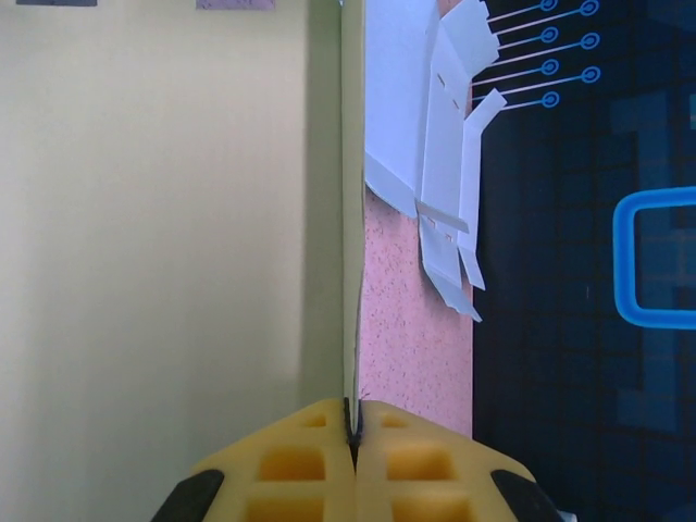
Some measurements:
sensor-to-spot at x=274, y=501 distance: 0.06 metres
the spot at x=437, y=356 distance from lens: 0.39 metres
the spot at x=495, y=32 depth: 0.50 metres
line length the spot at x=437, y=356 to the spot at x=151, y=311: 0.30 metres
the spot at x=132, y=290 z-depth: 0.14 metres
the spot at x=495, y=32 to the spot at x=132, y=290 straight line: 0.52 metres
